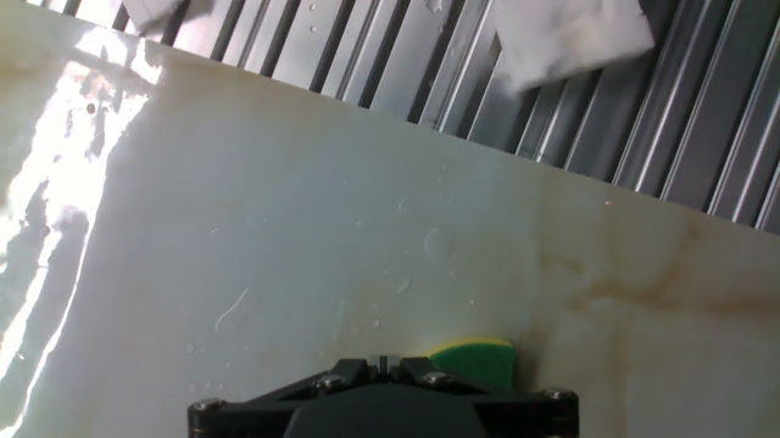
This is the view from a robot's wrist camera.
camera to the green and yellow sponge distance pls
Roughly 40.3 cm
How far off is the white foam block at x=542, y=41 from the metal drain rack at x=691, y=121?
Roughly 13.8 cm
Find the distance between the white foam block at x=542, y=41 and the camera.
Roughly 40.6 cm
